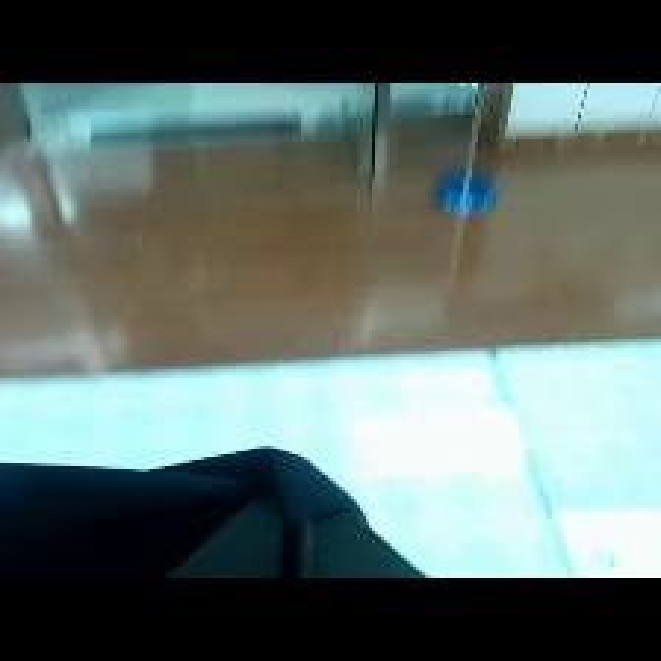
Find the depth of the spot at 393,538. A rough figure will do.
0.71 m
